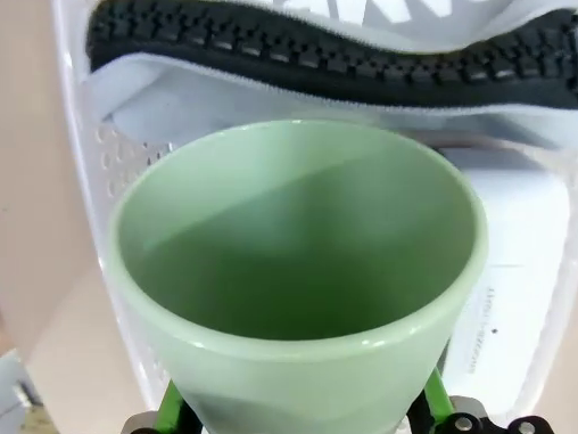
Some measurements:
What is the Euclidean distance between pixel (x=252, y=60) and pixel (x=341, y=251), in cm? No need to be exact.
The distance is about 6 cm.
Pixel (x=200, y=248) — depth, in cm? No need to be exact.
12 cm, roughly.
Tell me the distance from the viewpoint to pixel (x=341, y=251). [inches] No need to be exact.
5 in from the camera.
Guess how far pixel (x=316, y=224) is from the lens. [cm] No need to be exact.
About 13 cm from the camera.
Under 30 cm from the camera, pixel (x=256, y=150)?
yep
